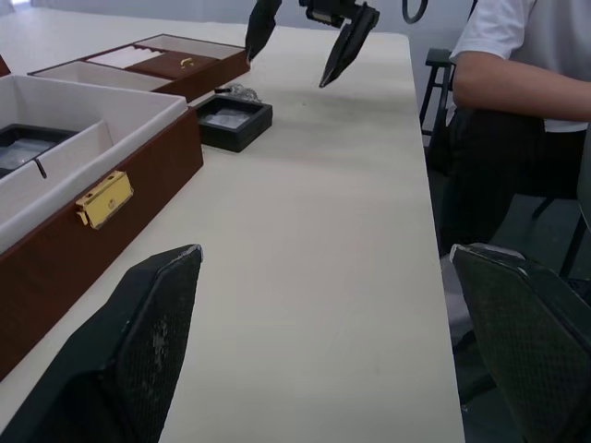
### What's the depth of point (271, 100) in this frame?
Approximately 42 cm.

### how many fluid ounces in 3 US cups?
3 US cups is 24 US fluid ounces.

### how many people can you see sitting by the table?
There is one person, only partly in view.

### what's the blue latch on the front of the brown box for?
The latch is gold, not blue; probably for fastening the box.

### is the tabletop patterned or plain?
The tabletop is a plain cream colour with no obvious pattern.

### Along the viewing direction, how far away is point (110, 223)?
Approximately 21 cm.

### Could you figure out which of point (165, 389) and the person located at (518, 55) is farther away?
The person located at (518, 55), I'd say.

